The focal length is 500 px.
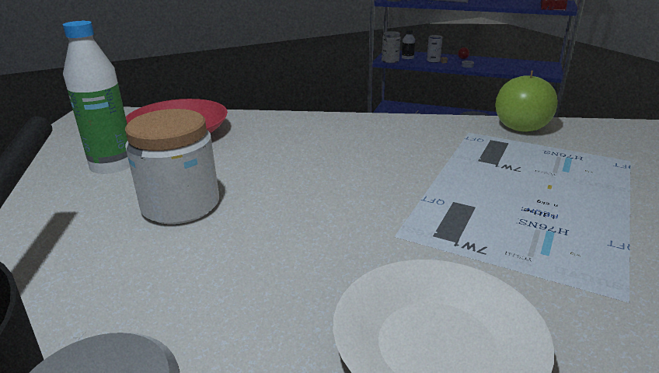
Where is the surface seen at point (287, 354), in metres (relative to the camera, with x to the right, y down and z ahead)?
(-0.031, 0.126, 0.372)

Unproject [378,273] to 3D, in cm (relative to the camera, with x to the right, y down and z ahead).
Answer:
(4.1, 7.3, 42.1)

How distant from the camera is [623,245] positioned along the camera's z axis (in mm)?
486

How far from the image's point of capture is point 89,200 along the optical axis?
573mm

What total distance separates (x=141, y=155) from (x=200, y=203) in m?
0.078

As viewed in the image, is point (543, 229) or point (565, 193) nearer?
point (543, 229)

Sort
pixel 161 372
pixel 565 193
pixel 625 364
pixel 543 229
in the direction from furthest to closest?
pixel 565 193
pixel 543 229
pixel 625 364
pixel 161 372

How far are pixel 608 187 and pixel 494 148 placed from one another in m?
0.150

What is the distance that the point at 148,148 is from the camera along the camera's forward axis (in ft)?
1.582

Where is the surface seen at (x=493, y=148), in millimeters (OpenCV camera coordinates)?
(225, -52, 681)

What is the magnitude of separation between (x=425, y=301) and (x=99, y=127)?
1.433ft

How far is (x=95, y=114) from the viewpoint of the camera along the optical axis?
592mm

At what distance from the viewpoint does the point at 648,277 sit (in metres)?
0.444

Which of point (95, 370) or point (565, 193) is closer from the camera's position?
point (95, 370)

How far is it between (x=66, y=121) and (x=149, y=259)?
0.432 metres

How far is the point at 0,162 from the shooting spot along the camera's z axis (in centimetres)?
40.6

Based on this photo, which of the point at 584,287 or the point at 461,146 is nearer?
the point at 584,287

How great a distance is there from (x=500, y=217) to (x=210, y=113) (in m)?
0.462

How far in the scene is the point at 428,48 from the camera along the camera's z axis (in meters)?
2.420

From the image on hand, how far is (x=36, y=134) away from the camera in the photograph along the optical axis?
1.463 feet

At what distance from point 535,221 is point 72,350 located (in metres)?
0.447

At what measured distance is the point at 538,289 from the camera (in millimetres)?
432

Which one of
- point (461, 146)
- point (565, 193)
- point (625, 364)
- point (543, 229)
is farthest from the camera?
point (461, 146)
